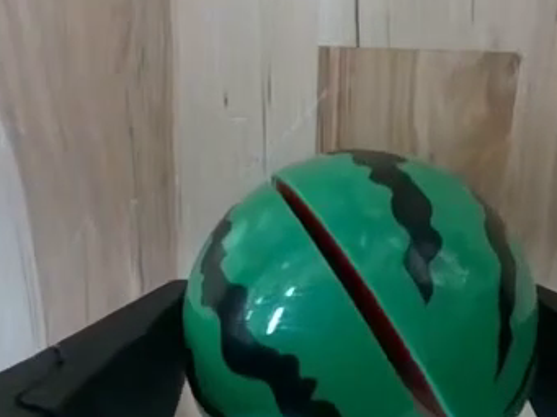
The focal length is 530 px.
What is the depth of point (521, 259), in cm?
9.1
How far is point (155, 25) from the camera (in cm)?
11.0
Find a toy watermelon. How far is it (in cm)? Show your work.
Location: (361, 324)
Edge pixels: (185, 327), (536, 327)
Size in the image = 536 − 185 = 351 px
Physical size ≈ 5.7 cm
Distance = focal length × physical size / size in the image = 530 × 5.7 / 351 = 8.6 cm
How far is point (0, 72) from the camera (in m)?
0.113
